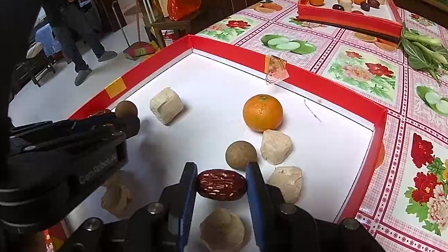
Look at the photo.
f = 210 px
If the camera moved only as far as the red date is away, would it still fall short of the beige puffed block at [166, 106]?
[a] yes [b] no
[a]
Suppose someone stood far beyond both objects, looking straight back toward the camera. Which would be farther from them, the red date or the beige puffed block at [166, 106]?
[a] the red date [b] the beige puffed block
[a]
